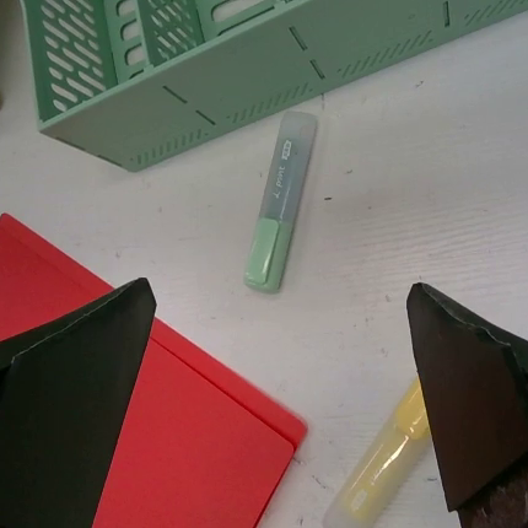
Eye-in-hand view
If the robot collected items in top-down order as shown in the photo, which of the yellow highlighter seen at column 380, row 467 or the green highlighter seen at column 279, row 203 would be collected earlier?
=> the green highlighter
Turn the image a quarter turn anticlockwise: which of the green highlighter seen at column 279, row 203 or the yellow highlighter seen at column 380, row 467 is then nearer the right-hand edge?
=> the yellow highlighter
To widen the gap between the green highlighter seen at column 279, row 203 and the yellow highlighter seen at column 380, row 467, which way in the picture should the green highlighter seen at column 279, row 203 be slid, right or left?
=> left
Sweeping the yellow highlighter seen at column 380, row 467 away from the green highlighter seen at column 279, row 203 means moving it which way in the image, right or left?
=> right
